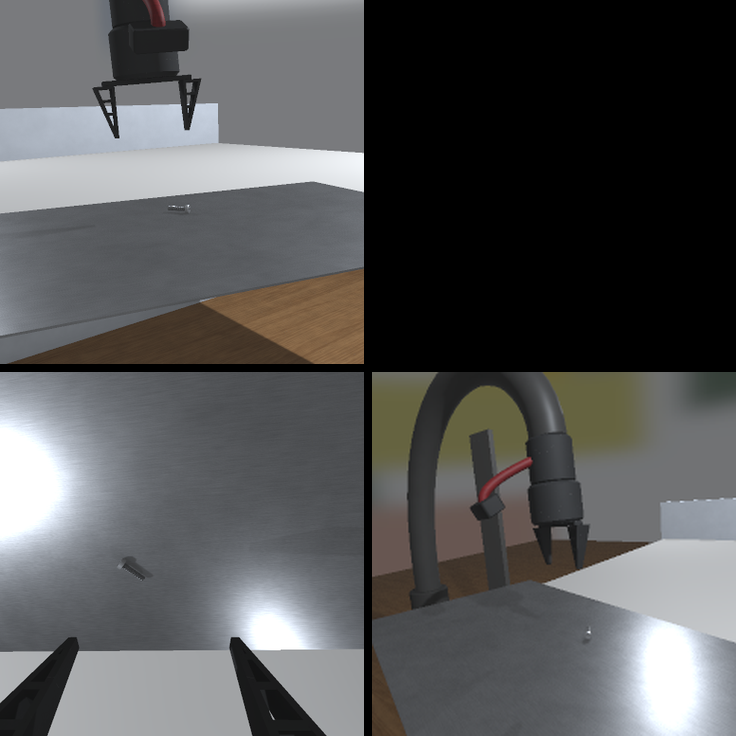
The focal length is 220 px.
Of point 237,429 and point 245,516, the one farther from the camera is point 245,516.
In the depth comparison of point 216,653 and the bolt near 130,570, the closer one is the bolt near 130,570.
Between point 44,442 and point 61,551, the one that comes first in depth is point 44,442.
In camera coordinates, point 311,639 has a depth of 27 cm.
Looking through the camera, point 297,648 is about 28 cm away.
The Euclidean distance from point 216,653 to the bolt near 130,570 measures 16 cm.
